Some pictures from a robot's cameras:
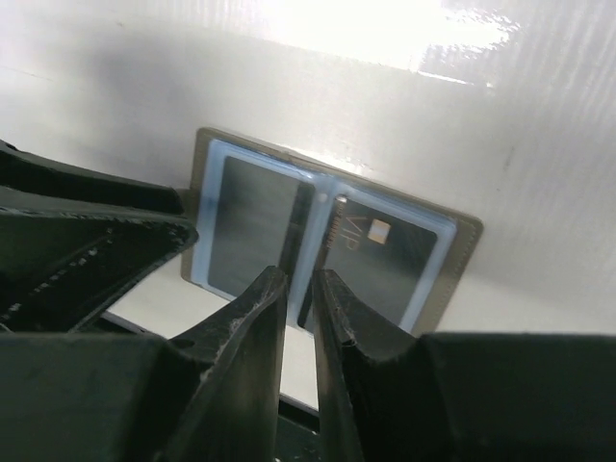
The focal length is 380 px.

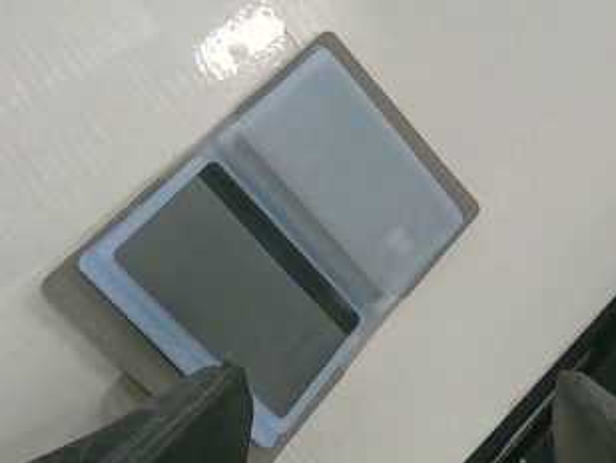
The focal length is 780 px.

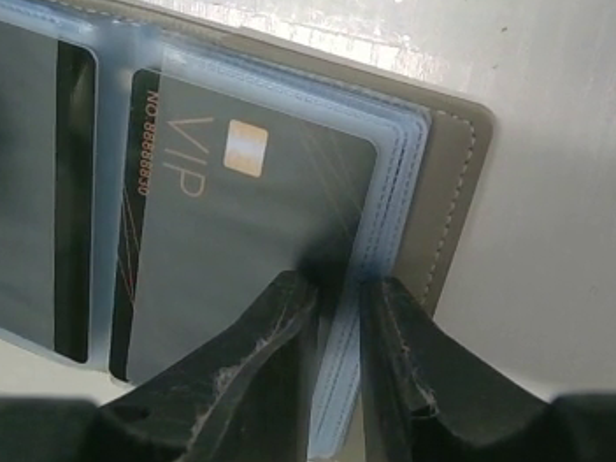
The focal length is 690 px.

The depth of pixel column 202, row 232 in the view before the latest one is 291 mm.
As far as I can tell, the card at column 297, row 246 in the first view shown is 204 mm from the camera.
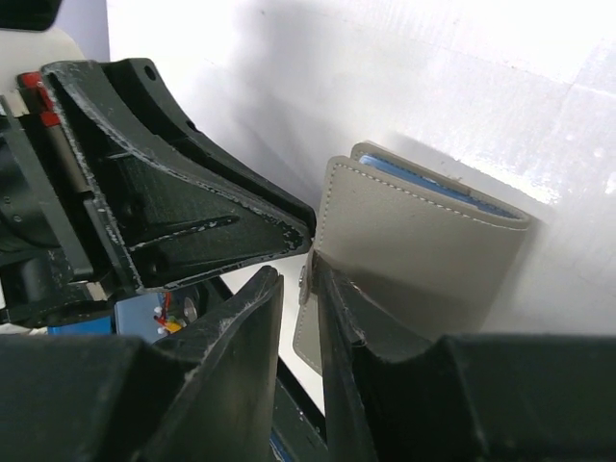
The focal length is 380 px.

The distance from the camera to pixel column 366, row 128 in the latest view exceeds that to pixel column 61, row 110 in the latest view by 32 mm.
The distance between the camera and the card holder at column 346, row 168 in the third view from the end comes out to 321 mm.
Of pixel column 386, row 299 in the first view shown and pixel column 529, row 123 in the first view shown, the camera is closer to pixel column 529, row 123 in the first view shown.
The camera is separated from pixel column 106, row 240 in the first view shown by 157 mm.
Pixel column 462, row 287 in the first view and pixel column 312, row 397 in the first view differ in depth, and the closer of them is pixel column 462, row 287 in the first view.
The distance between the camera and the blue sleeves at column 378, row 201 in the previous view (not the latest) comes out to 141 mm.
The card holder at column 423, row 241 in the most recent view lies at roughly 122 mm from the camera.
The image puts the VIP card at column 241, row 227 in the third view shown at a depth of 153 mm.
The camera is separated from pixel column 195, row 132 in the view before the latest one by 147 mm.
